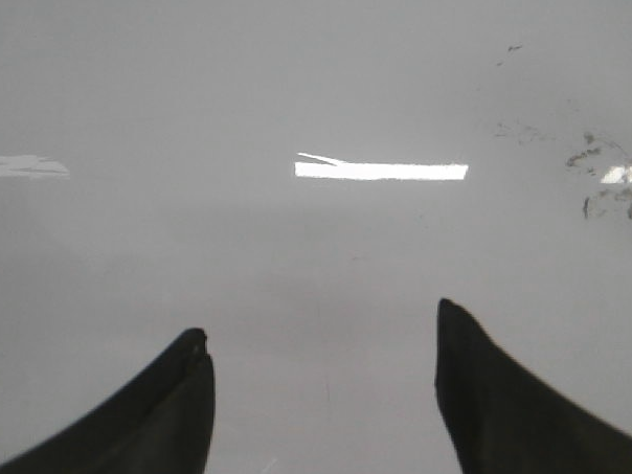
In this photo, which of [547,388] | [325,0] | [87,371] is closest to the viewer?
[547,388]

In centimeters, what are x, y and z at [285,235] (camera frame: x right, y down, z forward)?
(-2.2, -0.1, 36.4)

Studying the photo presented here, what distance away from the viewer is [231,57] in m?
0.356

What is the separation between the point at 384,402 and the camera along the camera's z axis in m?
0.369

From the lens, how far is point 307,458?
37.7 centimetres

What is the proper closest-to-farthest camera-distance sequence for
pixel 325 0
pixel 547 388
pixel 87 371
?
pixel 547 388
pixel 325 0
pixel 87 371

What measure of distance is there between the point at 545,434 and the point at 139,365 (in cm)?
35.2

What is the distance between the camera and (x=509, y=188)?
0.357 m

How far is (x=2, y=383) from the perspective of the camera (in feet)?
1.274

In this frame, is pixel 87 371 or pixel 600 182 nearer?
pixel 600 182

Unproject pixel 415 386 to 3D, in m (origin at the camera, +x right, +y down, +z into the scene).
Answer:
(0.070, 0.105, 0.367)

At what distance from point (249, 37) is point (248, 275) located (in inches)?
6.56

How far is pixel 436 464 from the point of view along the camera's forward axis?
0.371 metres

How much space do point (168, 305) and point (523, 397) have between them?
0.323m

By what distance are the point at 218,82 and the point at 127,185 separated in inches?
3.85

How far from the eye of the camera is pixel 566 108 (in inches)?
13.87

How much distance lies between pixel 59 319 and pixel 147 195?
0.369 feet

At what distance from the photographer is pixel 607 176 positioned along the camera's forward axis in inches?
14.00

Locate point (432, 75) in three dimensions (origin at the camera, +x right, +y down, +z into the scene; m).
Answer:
(0.080, -0.111, 0.352)

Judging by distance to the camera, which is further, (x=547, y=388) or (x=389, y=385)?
(x=389, y=385)

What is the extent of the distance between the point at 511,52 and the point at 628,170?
0.114 m

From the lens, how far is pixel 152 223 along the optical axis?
14.51 inches
